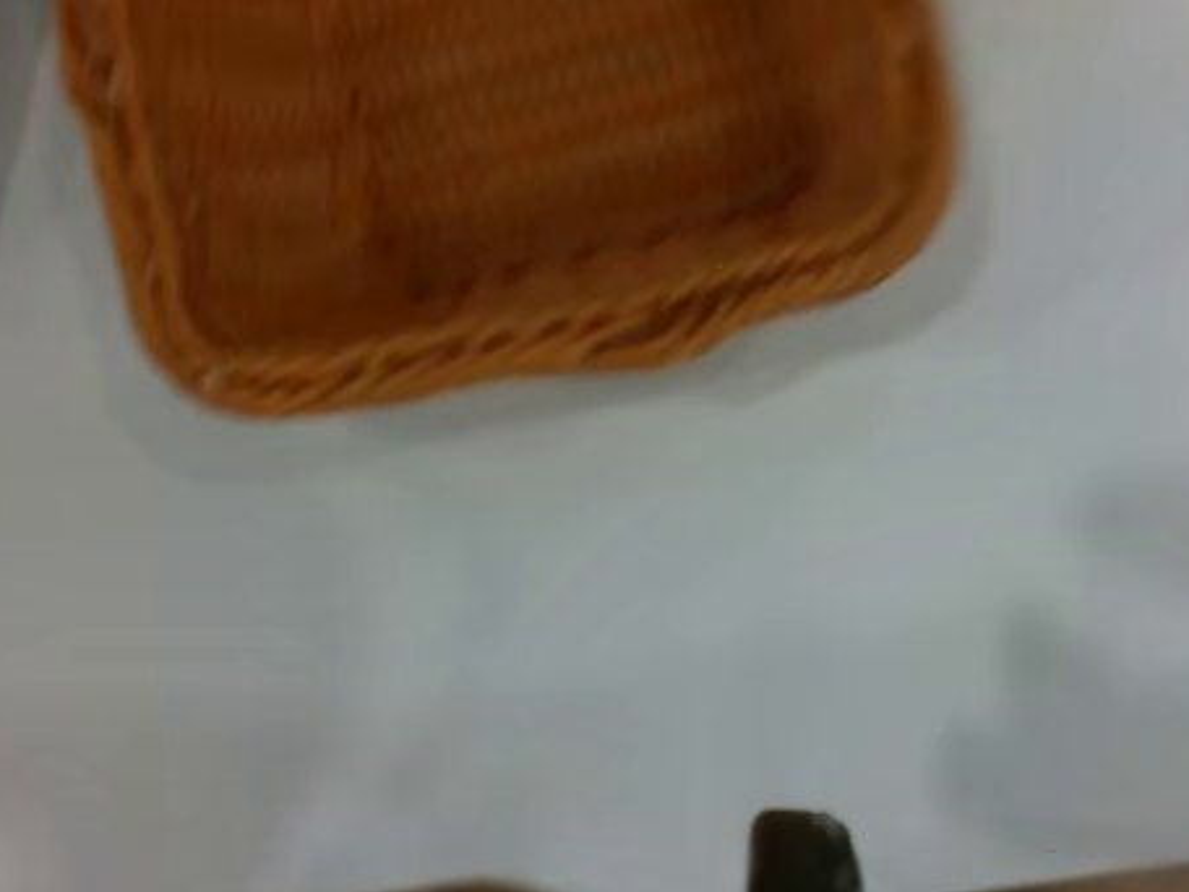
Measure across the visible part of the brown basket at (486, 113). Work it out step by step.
True span: about 20.7 cm
Edges: (87, 134), (958, 134)
Span in pixels = 958 - 87 = 871 px
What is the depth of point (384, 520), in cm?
46.6
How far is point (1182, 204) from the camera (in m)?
0.418
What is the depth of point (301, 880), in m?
0.469
